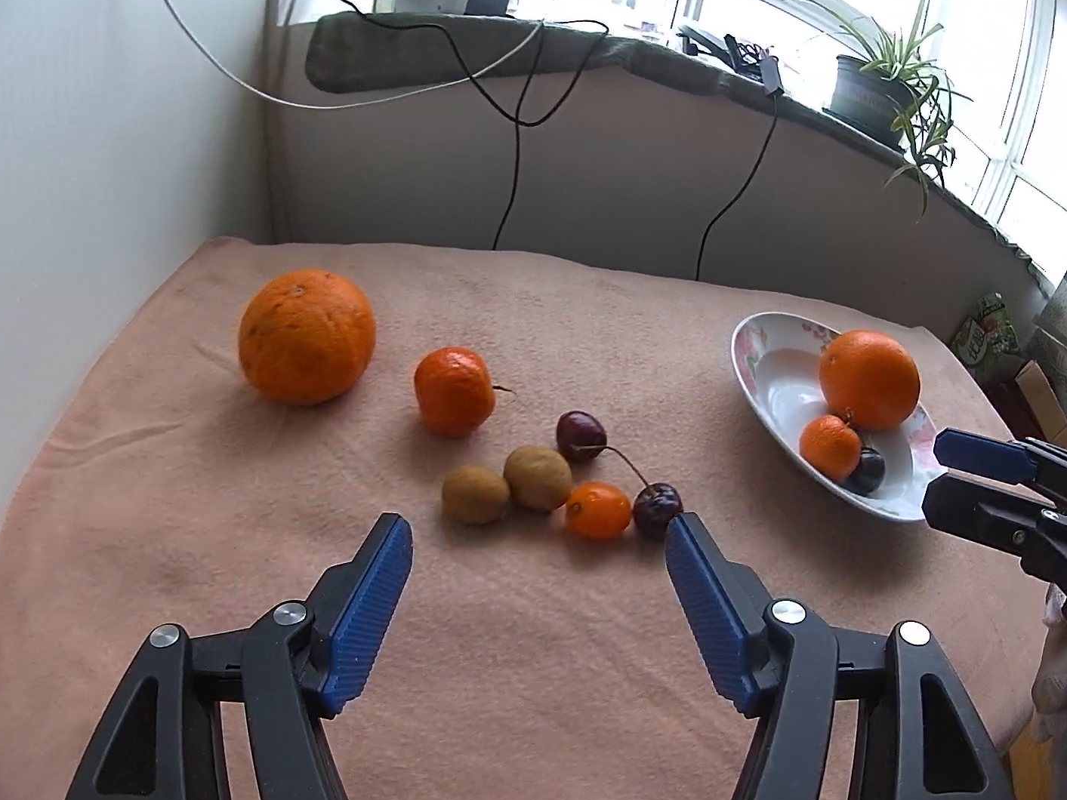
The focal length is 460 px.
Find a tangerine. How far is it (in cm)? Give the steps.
Location: (454, 386)
Edges: (444, 348), (465, 435)
Size in pixels = √((465 − 444)² + (435 − 348)²) = 89 px
Actual size ≈ 4.0 cm
Depth = focal length × actual size ÷ size in pixels = 460 × 4.0 ÷ 89 = 20.7 cm
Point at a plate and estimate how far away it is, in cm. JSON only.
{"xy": [776, 349], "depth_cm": 28.9}
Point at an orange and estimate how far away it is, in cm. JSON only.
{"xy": [306, 332], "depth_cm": 18.6}
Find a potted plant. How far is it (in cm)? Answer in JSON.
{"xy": [881, 104], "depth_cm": 41.1}
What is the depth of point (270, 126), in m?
0.364
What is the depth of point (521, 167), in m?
0.427
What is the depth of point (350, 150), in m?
0.398
